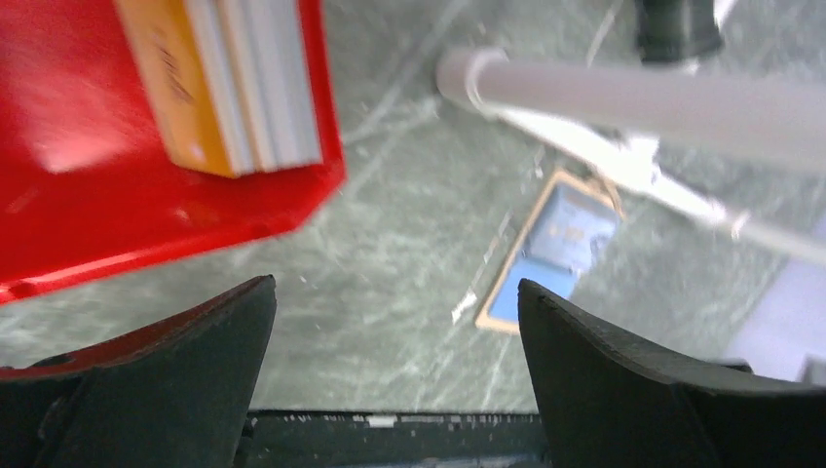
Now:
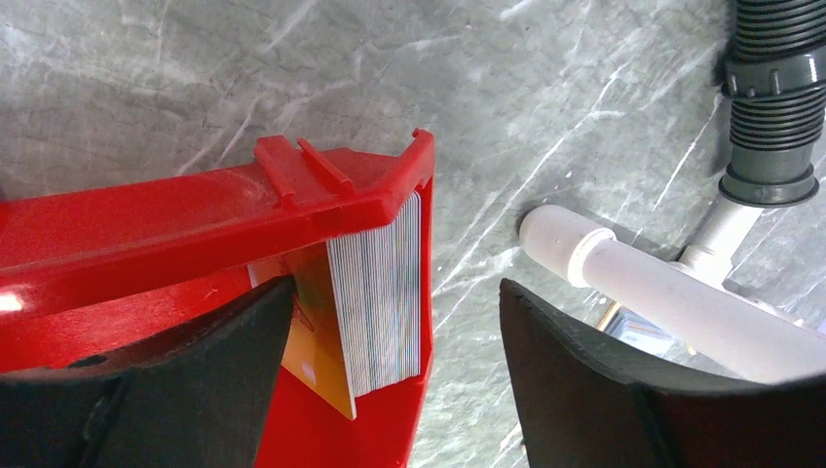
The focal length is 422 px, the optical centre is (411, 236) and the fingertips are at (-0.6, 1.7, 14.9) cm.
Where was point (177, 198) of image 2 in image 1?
out of view
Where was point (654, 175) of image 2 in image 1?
[573, 44]
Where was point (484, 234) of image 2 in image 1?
[405, 79]
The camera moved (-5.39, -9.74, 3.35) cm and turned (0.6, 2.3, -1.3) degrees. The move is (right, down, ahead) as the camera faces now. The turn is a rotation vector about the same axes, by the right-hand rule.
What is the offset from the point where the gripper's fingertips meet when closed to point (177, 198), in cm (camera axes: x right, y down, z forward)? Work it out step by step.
Same point in image 1: out of view, so can't triangulate
Estimated depth ≈ 13.1 cm
Right of the camera = (x − centre x) × depth ÷ focal length = (177 − 411) × 13.1 ÷ 422 = -7.3 cm
Down from the camera = (y − centre y) × depth ÷ focal length = (198 − 236) × 13.1 ÷ 422 = -1.2 cm
From the fingertips = (right, down, depth) − fingertips = (-7.3, -1.2, 13.1) − (-0.6, 1.7, 14.9) = (-6.7, -2.9, -1.8) cm
Between the fingers? no
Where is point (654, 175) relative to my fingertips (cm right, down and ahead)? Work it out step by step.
Same point in image 1: (573, 44)
Lens distortion: small
Without the rotation = (573, 44) rotated by (-0.6, -2.3, 1.3) degrees = (557, 56)
Parallax in y = 56 − 175 = -119 px
Pixels from centre = 56 − 236 = -180 px
Depth = (focal length × move down − pixels from centre × move ahead) ÷ parallax = (422 × (-9.74) − (-180) × 3.35) ÷ (-119) = (-4110.28 − (-603)) ÷ (-119) = -3507.28 ÷ (-119) = 29.5 cm
Right of the camera = (x − centre x) × depth ÷ focal length = (654 − 411) × 29.5 ÷ 422 = 17.0 cm
Down from the camera = (y − centre y) × depth ÷ focal length = (175 − 236) × 29.5 ÷ 422 = -4.3 cm
From the fingertips = (right, down, depth) − fingertips = (17.0, -4.3, 29.5) − (-0.6, 1.7, 14.9) = (17.6, -6.0, 14.6) cm
Between the fingers? no
